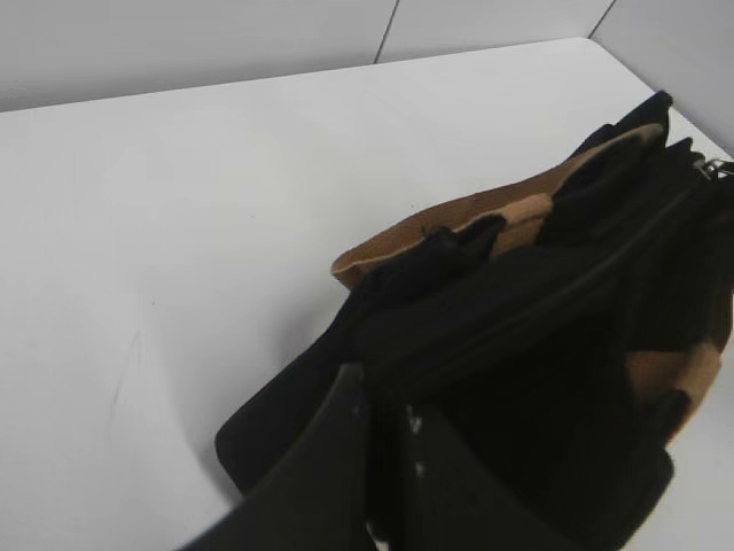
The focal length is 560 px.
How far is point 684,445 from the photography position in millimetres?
378

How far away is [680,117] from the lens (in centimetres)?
71.6

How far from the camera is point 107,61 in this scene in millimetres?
422

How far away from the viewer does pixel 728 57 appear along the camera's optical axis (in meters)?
0.677

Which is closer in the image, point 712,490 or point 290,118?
point 712,490

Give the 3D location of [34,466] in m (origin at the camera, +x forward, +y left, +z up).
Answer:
(0.251, 0.146, -0.093)

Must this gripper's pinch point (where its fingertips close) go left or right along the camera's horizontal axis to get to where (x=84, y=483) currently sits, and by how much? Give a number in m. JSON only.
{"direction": "left", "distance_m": 0.128}

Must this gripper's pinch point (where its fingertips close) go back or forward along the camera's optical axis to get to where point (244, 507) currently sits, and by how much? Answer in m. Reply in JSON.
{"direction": "back", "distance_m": 0.051}

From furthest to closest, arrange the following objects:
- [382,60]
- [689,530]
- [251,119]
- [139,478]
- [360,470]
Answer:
[382,60] > [251,119] > [689,530] > [139,478] > [360,470]

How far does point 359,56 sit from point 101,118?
0.263m

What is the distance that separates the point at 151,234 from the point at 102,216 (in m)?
0.031

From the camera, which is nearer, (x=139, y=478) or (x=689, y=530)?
(x=139, y=478)

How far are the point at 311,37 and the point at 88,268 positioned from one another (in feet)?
0.983

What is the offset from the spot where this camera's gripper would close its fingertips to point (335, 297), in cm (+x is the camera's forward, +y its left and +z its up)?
(24.2, 2.3, 0.5)

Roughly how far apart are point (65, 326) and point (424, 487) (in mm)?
276

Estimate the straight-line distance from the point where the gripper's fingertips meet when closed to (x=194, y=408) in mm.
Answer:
197

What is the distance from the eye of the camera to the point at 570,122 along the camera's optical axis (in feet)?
2.031

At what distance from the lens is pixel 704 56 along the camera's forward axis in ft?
2.291

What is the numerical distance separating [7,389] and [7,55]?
0.237m

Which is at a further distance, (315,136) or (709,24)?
(709,24)

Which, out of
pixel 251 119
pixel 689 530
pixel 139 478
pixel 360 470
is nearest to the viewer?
pixel 360 470

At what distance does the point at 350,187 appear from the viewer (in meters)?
0.439

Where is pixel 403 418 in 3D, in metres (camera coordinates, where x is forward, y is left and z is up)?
(0.094, -0.006, -0.027)

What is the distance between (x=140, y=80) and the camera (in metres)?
0.449

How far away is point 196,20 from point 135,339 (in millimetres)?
263

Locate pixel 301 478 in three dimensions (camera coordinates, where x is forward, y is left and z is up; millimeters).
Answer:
(77, 9, -30)

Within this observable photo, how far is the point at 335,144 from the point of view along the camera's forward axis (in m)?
0.469
